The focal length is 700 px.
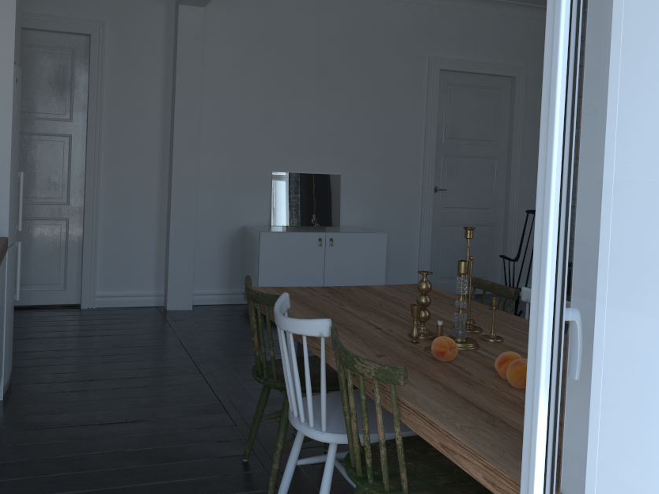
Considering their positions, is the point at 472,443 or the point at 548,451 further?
the point at 548,451

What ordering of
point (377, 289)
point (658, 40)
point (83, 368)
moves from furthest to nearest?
point (658, 40)
point (83, 368)
point (377, 289)

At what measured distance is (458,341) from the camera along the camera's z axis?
2.54m

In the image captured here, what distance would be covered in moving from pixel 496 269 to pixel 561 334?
7.99 m

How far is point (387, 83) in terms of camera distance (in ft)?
22.3

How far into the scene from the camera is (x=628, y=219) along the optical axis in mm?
15239

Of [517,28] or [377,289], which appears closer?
[377,289]

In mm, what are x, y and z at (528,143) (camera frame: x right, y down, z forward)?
(2143, -1118, 7512)

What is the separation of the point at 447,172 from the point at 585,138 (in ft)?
30.1

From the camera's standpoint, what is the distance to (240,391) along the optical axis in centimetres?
410

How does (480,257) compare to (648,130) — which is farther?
(648,130)

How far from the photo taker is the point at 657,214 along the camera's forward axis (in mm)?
15213

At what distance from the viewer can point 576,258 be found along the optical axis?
15131mm

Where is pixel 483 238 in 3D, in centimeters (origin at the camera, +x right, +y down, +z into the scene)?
(164, -10, 751)

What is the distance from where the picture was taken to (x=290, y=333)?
241cm

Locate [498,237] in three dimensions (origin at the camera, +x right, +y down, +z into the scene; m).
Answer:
(1.81, -0.11, 7.58)

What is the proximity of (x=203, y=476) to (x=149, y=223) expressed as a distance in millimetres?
3474

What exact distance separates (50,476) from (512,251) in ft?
18.5

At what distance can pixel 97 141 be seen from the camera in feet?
19.2

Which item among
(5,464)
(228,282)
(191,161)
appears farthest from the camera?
(228,282)

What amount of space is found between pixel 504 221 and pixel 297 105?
266cm

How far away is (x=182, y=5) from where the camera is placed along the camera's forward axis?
5.78m

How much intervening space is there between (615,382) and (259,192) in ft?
36.3
